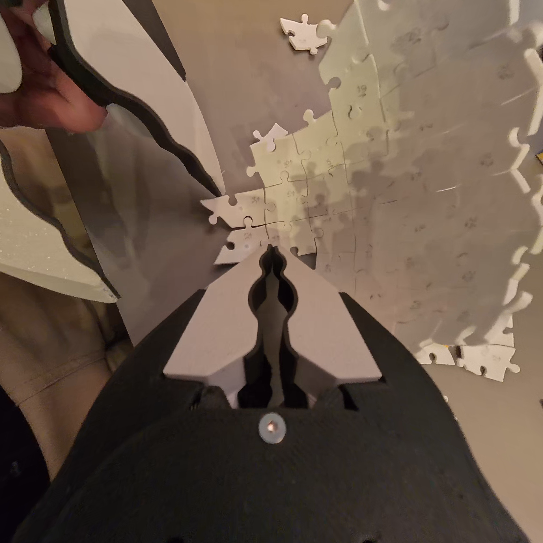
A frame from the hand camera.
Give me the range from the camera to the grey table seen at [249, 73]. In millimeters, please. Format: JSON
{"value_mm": 170}

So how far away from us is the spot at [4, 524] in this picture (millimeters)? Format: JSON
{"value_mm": 100}

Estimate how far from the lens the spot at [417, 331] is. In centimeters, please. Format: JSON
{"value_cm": 9.8}

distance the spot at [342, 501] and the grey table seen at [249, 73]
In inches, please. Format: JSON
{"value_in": 9.1}

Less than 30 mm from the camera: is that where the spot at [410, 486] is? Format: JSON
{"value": false}

